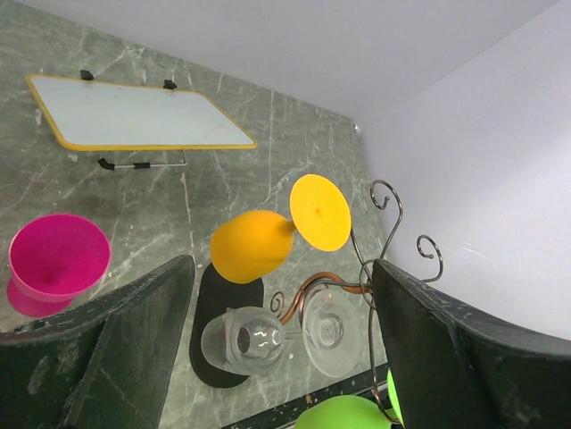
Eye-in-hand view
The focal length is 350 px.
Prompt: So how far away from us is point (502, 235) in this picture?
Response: ~81 centimeters

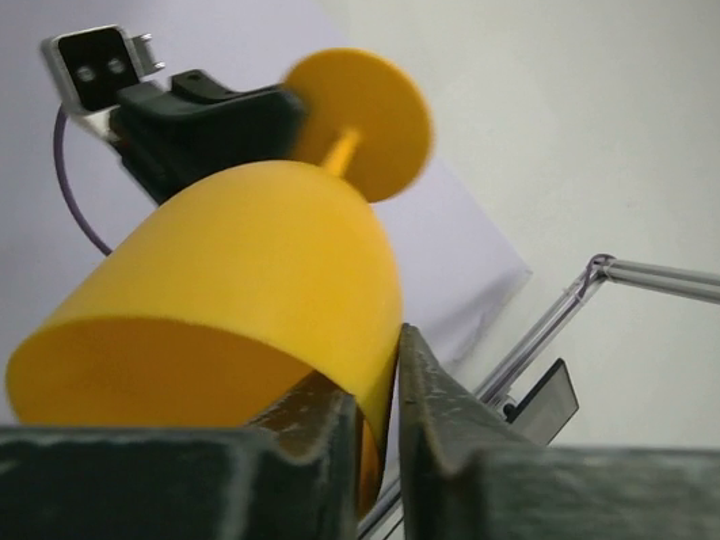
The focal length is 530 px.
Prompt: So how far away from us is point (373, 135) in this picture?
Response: ~25 centimeters

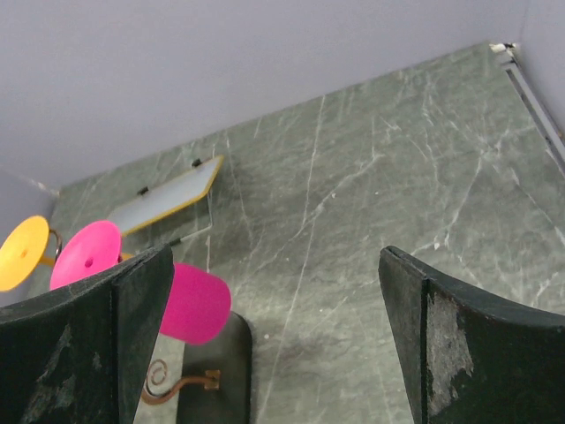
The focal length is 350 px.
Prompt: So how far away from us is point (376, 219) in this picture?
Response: ~58 centimeters

